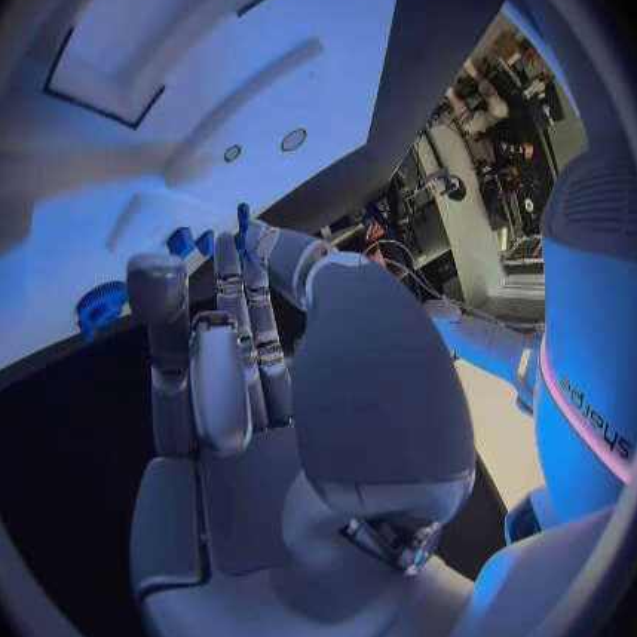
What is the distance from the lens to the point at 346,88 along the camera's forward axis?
0.353 feet

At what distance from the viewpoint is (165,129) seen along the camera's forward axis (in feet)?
0.203

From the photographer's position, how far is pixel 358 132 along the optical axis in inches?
7.06

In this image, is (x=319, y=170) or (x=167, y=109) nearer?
(x=167, y=109)

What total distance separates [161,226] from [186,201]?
2.8 centimetres

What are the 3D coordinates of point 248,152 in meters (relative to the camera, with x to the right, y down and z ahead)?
(-0.047, -0.093, 0.115)

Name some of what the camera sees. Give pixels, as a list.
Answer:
- small blue peg (242, 227)

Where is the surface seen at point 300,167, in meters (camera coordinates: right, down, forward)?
(-0.017, -0.126, 0.184)

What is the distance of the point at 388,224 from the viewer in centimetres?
59.9

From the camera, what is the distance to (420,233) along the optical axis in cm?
133.4

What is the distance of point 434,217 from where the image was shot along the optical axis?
4.385ft

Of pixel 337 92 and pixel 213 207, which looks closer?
pixel 337 92

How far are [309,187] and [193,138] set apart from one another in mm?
204

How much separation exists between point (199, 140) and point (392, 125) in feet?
0.759

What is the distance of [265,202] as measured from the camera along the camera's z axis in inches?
8.47

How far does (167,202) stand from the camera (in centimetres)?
10.5

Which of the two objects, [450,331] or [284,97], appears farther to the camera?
[450,331]
